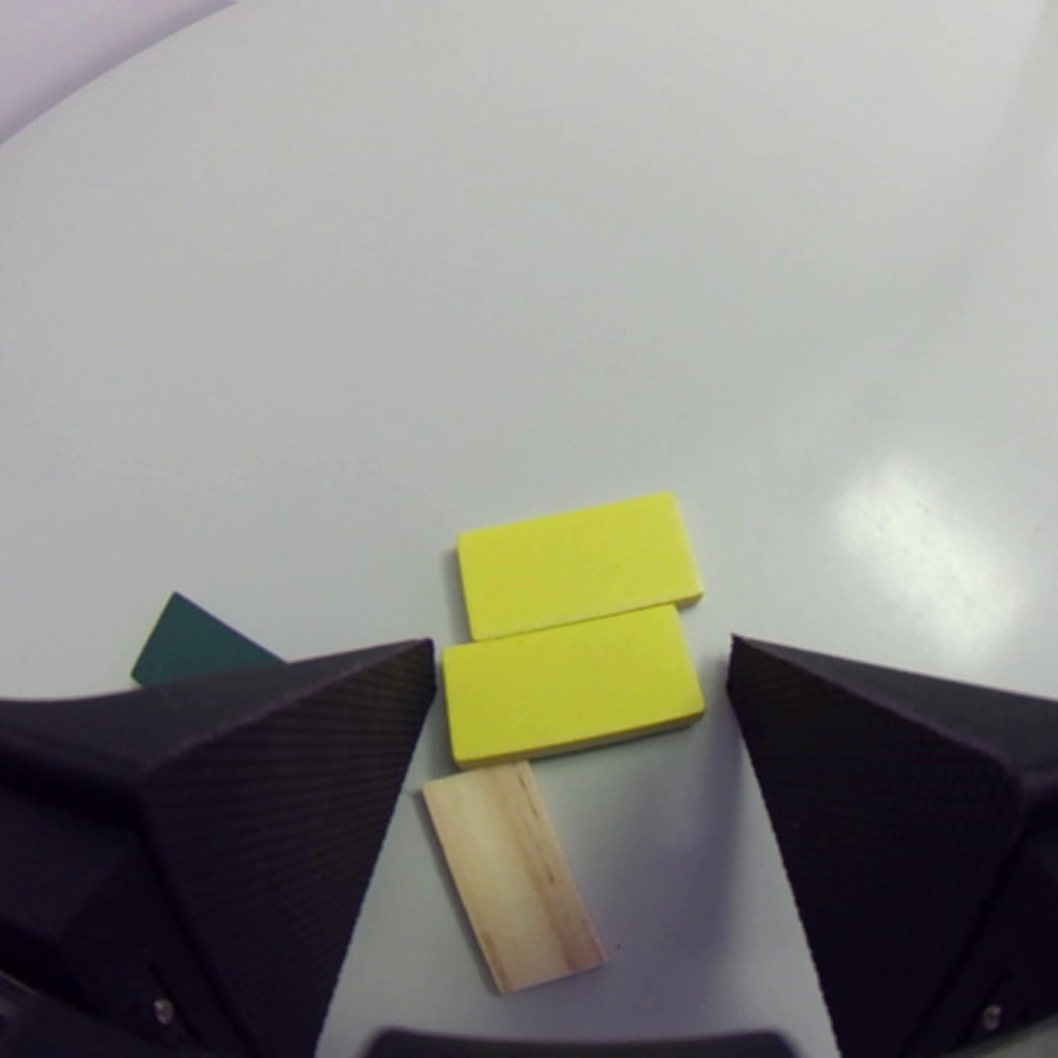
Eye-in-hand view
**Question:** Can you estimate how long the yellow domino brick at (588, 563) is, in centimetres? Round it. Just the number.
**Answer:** 4

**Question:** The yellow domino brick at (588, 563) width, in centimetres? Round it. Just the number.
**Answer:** 2

